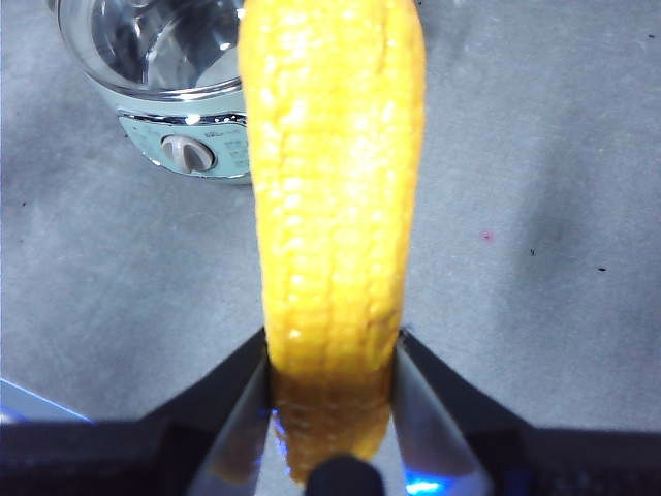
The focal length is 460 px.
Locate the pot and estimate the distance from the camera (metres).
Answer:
(166,128), 0.346 metres

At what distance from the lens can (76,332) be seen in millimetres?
411

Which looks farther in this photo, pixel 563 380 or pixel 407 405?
pixel 563 380

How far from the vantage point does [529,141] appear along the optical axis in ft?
1.382

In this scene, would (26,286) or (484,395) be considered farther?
(26,286)

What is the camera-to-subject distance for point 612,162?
1.321 ft

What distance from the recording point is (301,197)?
92mm

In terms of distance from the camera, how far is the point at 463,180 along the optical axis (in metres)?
0.415

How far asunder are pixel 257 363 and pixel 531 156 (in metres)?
0.383

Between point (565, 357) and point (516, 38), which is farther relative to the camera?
point (516, 38)

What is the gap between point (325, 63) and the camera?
8.6cm

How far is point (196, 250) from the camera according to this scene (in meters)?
0.425

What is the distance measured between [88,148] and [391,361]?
18.97 inches

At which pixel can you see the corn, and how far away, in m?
(334,175), 0.091 m

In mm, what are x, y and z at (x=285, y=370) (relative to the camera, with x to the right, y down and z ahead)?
(-12, 28, 105)

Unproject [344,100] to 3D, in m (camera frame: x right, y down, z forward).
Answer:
(0.001, -0.027, 0.088)

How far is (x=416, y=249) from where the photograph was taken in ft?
1.305

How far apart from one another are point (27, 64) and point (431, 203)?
49.5 cm

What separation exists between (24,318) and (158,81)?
0.249 metres
